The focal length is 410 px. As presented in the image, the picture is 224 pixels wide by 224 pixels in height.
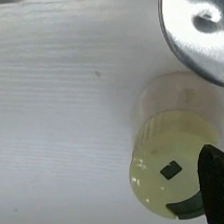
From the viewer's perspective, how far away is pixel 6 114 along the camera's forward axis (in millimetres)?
320

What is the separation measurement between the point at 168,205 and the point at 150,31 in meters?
0.131

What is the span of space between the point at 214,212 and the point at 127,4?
0.187 metres

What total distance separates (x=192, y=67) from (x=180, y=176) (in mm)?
72

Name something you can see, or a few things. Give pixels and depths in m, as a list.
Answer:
- yellow-green jar [172,171]: 0.198 m

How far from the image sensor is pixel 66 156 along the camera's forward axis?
322mm

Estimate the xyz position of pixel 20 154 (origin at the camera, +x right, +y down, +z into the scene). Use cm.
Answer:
(-7.4, 3.4, 32.8)

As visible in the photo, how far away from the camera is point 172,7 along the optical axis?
0.138m

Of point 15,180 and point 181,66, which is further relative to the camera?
point 15,180

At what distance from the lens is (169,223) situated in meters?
0.325

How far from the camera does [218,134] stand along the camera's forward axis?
0.213 metres

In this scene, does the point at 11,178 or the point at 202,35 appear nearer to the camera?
the point at 202,35

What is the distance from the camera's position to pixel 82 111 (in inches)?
12.20

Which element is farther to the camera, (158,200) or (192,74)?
(192,74)

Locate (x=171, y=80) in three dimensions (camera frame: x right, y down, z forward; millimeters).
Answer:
(41, -22, 287)

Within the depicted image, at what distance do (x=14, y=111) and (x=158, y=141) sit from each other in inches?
6.23

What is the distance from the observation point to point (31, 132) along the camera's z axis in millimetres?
321

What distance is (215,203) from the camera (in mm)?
129
